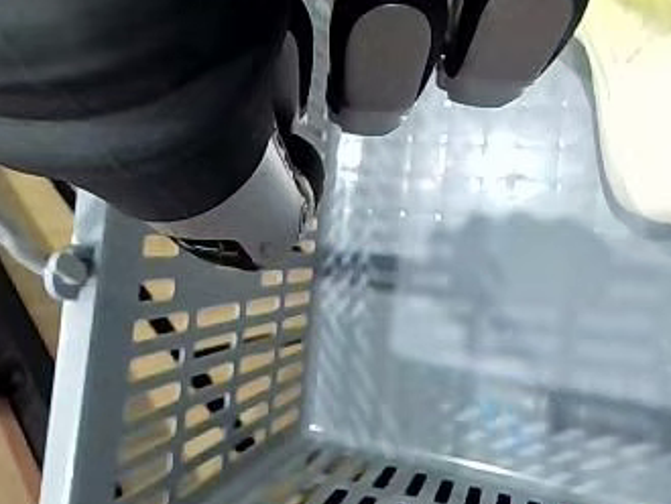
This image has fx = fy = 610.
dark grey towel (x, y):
Not in the image
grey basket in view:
Yes
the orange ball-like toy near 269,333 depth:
Not found
